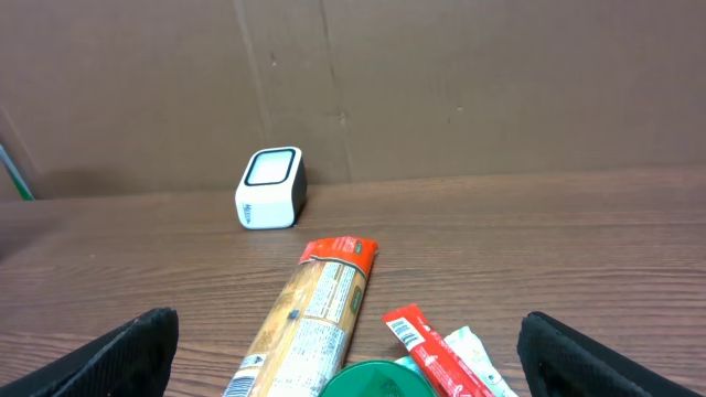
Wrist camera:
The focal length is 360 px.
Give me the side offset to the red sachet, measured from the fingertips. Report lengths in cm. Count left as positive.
-5.7
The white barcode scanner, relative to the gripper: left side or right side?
left
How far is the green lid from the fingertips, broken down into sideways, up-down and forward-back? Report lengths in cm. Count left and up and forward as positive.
(-1.3, -10.1, +6.5)
